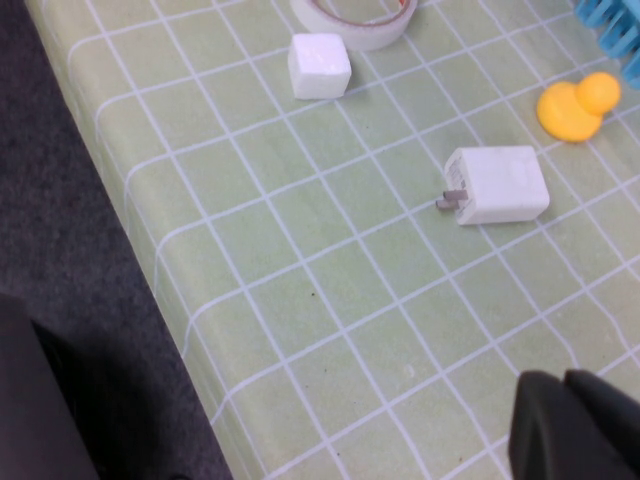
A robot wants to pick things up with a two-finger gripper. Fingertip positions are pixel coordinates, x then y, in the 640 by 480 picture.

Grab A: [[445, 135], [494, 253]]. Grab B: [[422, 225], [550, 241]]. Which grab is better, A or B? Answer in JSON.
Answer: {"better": "A", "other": "slips"}

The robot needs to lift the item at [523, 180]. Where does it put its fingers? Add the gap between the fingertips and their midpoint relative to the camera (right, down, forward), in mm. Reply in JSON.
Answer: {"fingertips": [[469, 144], [495, 245]], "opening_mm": 73, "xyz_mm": [109, -35, 390]}

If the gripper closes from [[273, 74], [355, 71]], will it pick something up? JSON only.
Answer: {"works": true}

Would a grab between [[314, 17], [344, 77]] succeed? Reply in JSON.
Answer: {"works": false, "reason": "finger_hits_object"}

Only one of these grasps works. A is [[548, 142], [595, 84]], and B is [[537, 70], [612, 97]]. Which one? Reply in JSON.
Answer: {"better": "A", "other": "slips"}

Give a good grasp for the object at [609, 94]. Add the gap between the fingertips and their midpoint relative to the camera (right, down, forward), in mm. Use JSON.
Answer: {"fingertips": [[533, 88], [609, 120]], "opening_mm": 59, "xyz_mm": [182, -101, 429]}

